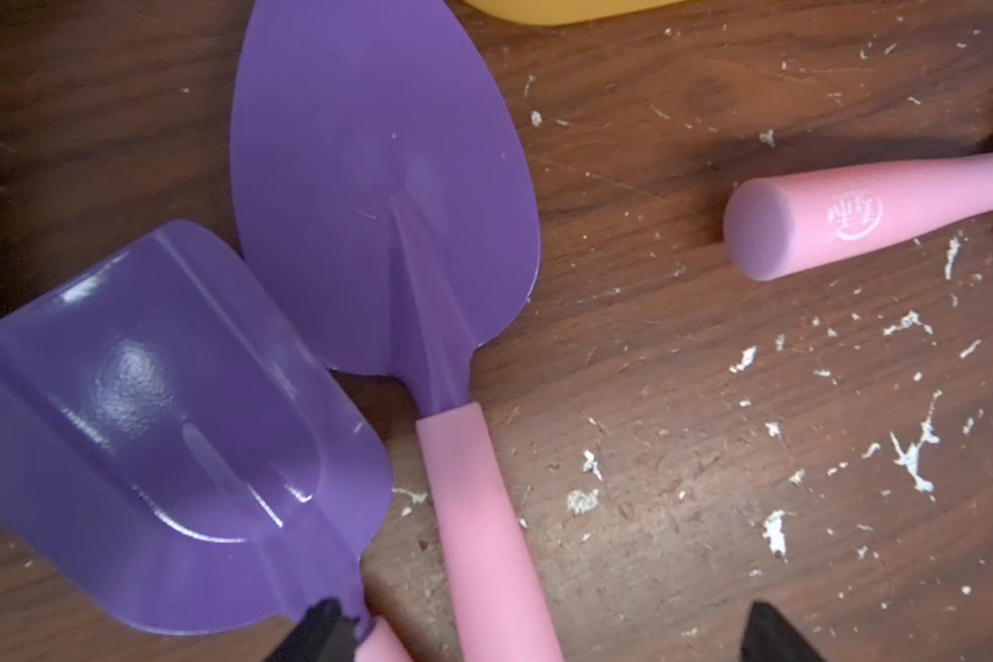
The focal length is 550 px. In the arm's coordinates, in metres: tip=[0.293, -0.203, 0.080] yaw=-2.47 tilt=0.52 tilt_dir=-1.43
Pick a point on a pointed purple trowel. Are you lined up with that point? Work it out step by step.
Pointed purple trowel: pixel (379, 146)
Spot straight below the gripper: (492, 511)
Error right in the image: about -0.025 m
Error up in the image: about 0.083 m
Image right, in the arm's axes = (cos(yaw), sin(yaw)) = (cos(-2.47), sin(-2.47)) = (-0.783, -0.622)
Image up, in the arm's axes = (-sin(yaw), cos(yaw)) = (0.622, -0.783)
Move = error right * image right + error up * image up = -0.025 * (-0.783, -0.622) + 0.083 * (0.622, -0.783) = (0.071, -0.049) m
New position = tip + move = (0.293, -0.203) + (0.071, -0.049) = (0.364, -0.252) m
Length of the move = sqrt(0.071^2 + (-0.049)^2) = 0.086 m
Lined up (within 0.02 m)? 0.086 >= 0.02, so no
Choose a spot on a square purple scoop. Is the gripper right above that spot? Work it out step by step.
Square purple scoop: pixel (149, 429)
Spot straight below the gripper: (492, 511)
Error right in the image: about -0.074 m
Error up in the image: about 0.022 m
Image right, in the arm's axes = (cos(yaw), sin(yaw)) = (cos(-2.47), sin(-2.47)) = (-0.783, -0.622)
Image up, in the arm's axes = (-sin(yaw), cos(yaw)) = (0.622, -0.783)
Move = error right * image right + error up * image up = -0.074 * (-0.783, -0.622) + 0.022 * (0.622, -0.783) = (0.072, 0.029) m
New position = tip + move = (0.293, -0.203) + (0.072, 0.029) = (0.365, -0.174) m
Length of the move = sqrt(0.072^2 + 0.029^2) = 0.078 m
Lined up (within 0.02 m)? 0.078 >= 0.02, so no
